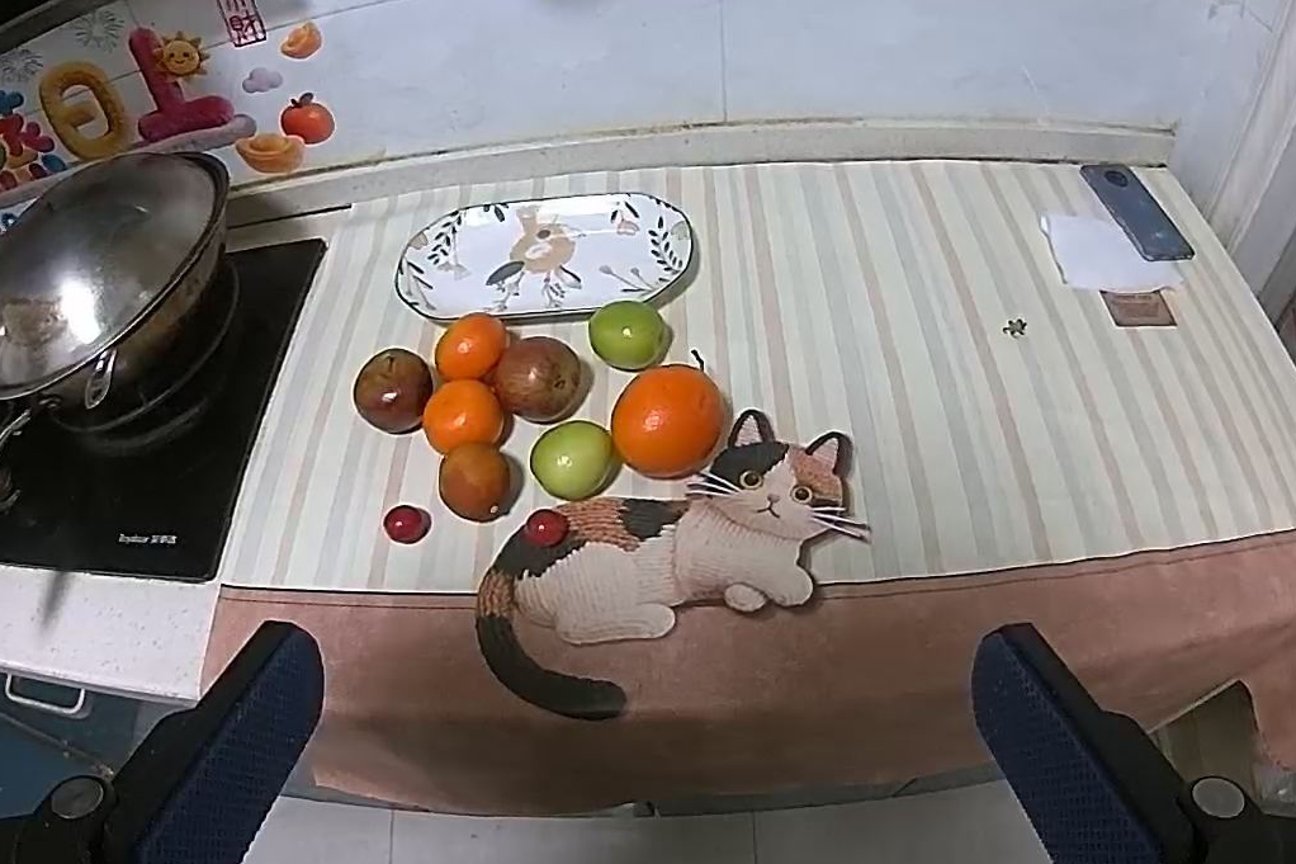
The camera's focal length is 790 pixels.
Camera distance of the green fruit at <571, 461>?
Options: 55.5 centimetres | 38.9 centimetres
55.5 centimetres
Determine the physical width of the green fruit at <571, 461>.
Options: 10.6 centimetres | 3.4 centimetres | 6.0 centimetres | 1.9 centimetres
6.0 centimetres
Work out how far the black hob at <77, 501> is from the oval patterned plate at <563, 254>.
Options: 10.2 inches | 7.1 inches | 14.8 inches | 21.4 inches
21.4 inches
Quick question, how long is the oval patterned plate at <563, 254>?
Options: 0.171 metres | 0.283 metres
0.283 metres
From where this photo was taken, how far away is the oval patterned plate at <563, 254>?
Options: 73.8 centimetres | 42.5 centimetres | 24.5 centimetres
73.8 centimetres
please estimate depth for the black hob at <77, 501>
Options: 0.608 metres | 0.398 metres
0.608 metres
